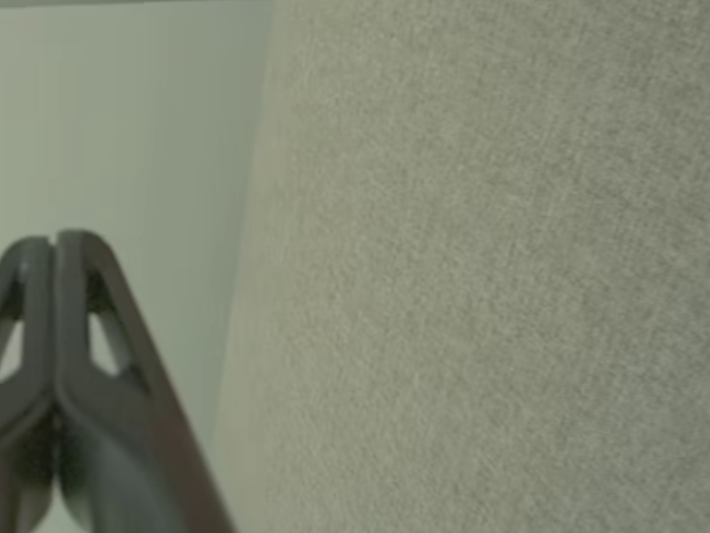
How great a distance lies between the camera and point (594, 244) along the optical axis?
0.25 meters

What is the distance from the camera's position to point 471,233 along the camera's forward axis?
0.951 ft

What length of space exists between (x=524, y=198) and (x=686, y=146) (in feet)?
0.17

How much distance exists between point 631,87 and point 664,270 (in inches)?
1.62

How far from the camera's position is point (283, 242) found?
16.56 inches

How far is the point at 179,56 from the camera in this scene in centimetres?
68.7

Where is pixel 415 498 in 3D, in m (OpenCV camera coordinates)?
(0.017, 0.077, 0.331)

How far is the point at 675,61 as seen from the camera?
223 mm

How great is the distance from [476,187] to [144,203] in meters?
0.48

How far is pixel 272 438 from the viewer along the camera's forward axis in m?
0.45

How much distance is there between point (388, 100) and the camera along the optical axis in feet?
1.07

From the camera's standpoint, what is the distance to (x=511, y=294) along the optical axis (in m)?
0.28

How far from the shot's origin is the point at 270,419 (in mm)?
447

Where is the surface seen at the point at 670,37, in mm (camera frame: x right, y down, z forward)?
(64, -49, 223)

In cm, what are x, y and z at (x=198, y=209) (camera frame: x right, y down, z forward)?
(-12.4, -4.5, 75.5)
